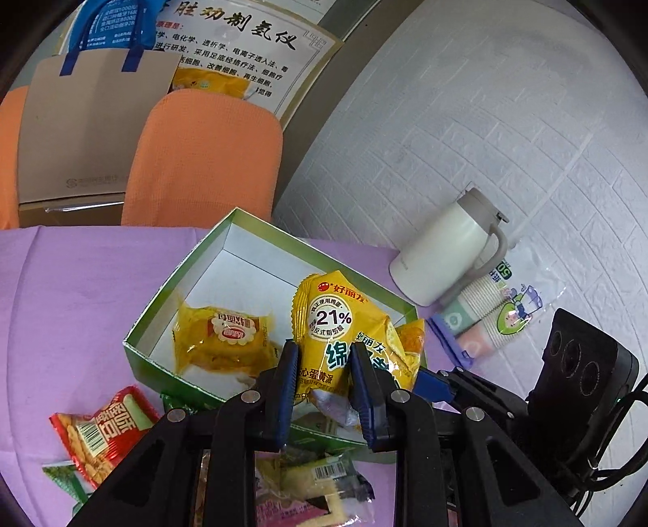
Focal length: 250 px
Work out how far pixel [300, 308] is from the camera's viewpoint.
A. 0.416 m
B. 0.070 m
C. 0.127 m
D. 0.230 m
C. 0.127 m
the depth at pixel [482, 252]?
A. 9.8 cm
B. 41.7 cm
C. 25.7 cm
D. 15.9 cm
B. 41.7 cm
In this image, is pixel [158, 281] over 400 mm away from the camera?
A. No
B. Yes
A. No
